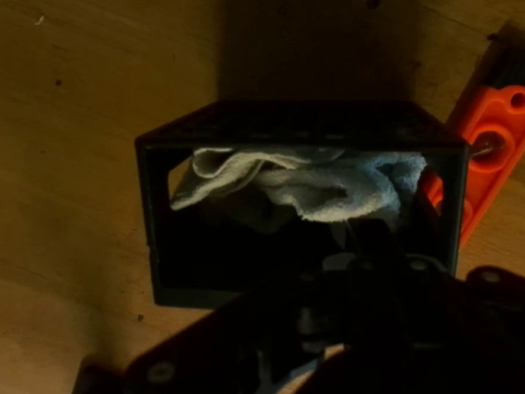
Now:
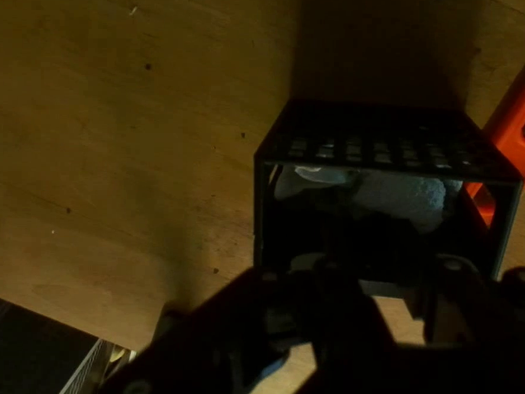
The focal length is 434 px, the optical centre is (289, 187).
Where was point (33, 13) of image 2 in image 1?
out of view
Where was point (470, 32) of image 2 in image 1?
[409, 45]
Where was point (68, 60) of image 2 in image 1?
out of view
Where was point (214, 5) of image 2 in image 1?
[130, 14]
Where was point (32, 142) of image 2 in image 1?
out of view
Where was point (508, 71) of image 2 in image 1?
[452, 88]
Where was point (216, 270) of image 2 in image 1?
[140, 317]
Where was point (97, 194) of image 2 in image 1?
[3, 228]
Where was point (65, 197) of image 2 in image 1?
out of view
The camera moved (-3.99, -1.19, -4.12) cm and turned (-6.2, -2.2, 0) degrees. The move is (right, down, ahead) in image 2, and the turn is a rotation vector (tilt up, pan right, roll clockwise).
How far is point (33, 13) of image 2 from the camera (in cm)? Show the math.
In image 1: out of view, so can't triangulate
Depth by eye ≈ 34.1 cm
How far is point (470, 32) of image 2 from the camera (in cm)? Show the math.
In image 1: (409, 45)
Lens distortion: small
Corrected for the turn = (409, 45) rotated by (6.2, 2.2, 0) degrees = (433, -11)
Parallax in y = -11 - 32 = -43 px
Pixels from centre = -11 - 187 = -198 px
Depth = (focal length · move down - pixels from centre · move ahead) / parallax = (434 · (-1.19) - (-198) · (-4.12)) / (-43) = (-516.46 - 815.76) / (-43) = -1332.22 / (-43) = 31.0 cm
